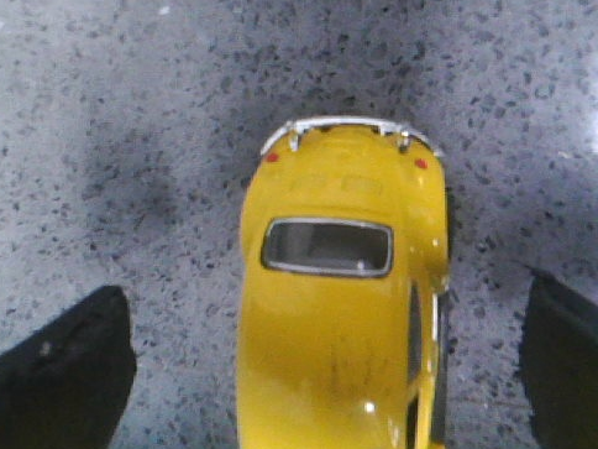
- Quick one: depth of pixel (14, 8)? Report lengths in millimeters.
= 157
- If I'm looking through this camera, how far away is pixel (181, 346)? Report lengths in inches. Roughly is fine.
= 7
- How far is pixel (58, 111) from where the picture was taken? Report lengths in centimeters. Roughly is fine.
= 16
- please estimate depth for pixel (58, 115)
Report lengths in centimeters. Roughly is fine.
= 16
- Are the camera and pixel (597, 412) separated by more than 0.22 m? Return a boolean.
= false
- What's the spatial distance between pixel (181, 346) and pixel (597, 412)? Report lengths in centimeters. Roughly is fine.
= 11
